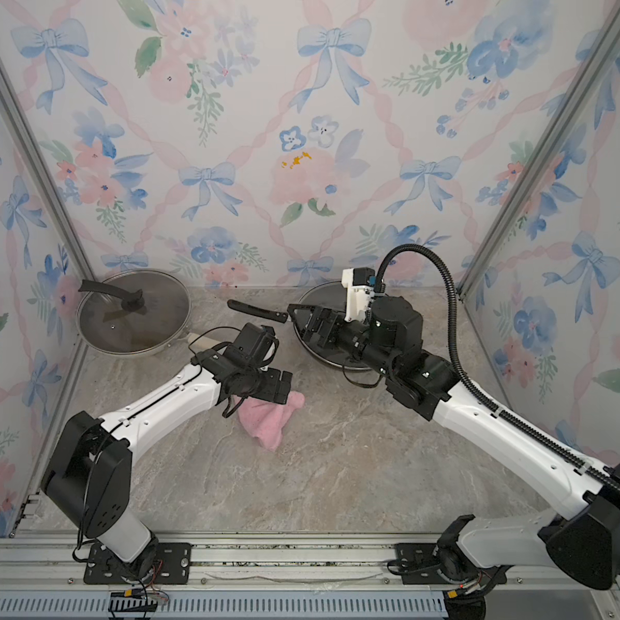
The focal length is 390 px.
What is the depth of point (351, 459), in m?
0.898
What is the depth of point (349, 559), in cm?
77.5
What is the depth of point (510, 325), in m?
1.062
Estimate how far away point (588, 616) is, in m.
0.727
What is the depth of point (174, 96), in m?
0.845
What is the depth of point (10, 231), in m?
0.857
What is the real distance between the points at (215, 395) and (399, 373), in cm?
27.5
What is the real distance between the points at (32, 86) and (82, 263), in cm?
46.8
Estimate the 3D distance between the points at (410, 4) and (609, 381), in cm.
81.5
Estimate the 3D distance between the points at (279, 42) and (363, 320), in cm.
58.6
